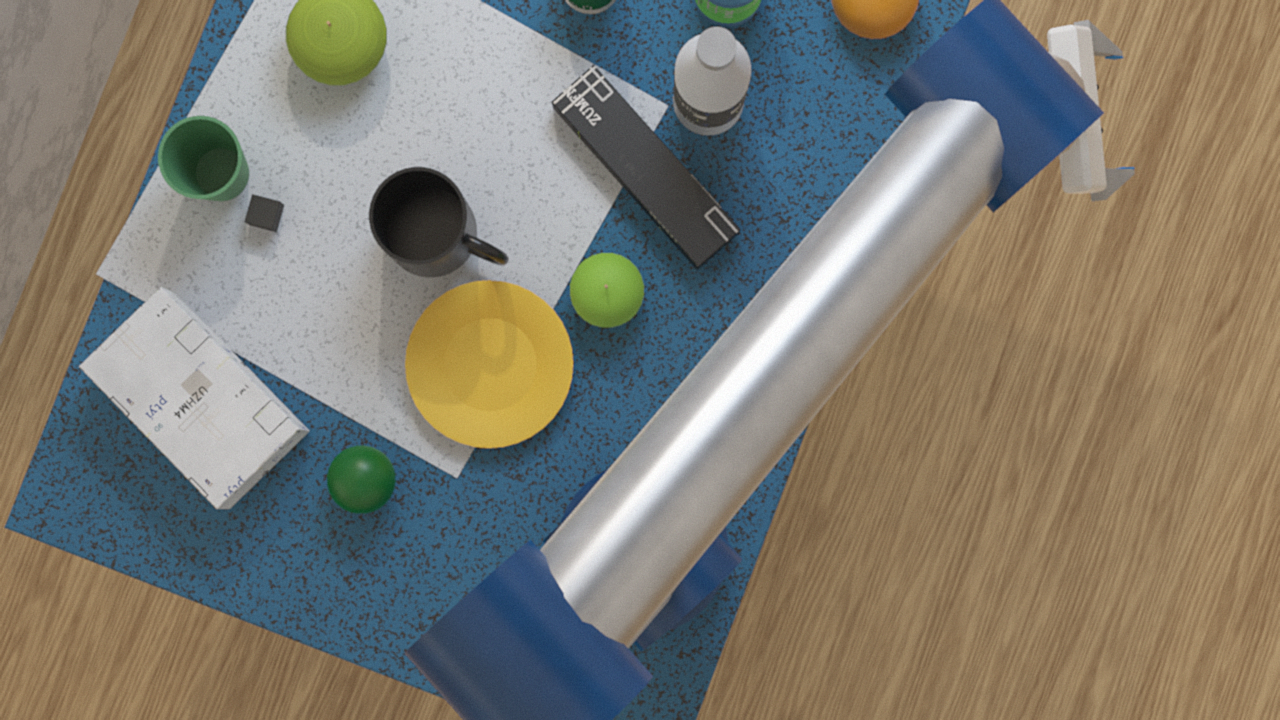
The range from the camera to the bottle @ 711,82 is 177 cm.
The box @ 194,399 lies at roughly 187 cm from the camera.
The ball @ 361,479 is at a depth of 187 cm.
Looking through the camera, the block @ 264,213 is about 191 cm away.
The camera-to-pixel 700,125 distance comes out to 190 cm.
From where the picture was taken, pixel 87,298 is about 269 cm away.
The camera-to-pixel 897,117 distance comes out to 194 cm.
